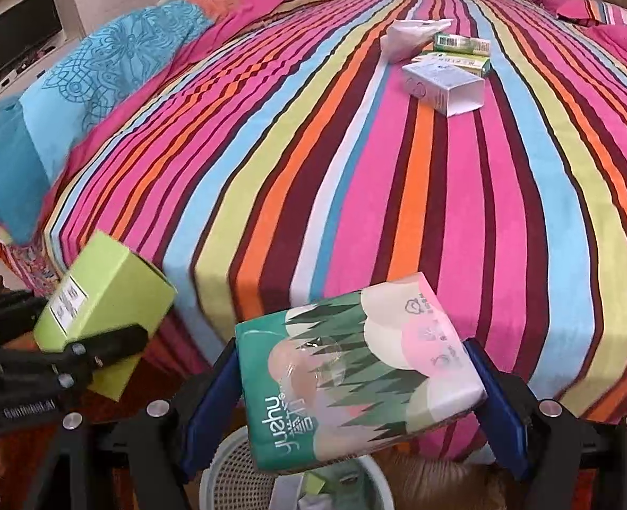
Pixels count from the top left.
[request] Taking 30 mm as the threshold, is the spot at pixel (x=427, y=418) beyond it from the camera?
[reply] yes
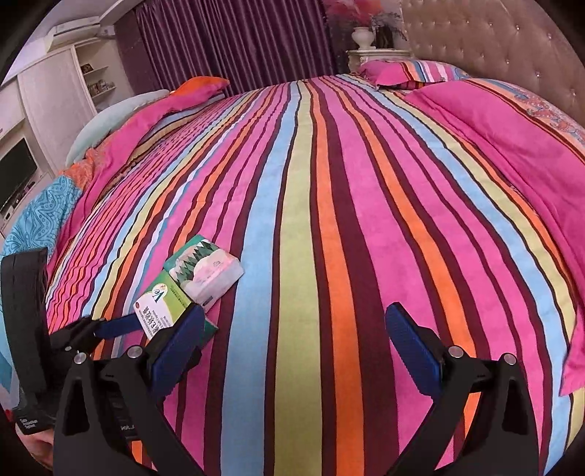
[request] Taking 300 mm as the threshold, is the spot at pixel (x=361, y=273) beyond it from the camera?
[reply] no
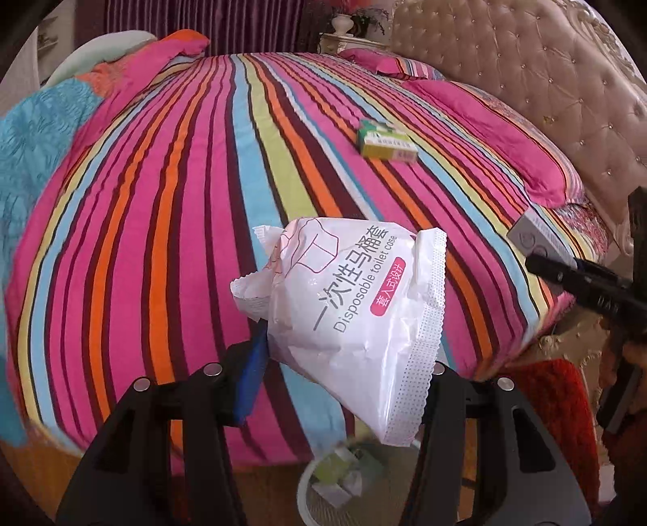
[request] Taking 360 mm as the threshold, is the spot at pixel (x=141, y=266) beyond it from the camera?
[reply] no
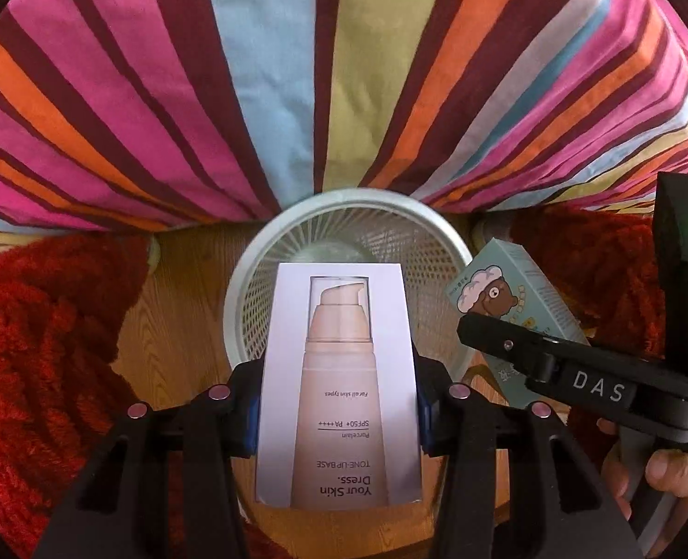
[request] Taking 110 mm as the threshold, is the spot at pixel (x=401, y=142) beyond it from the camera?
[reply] yes
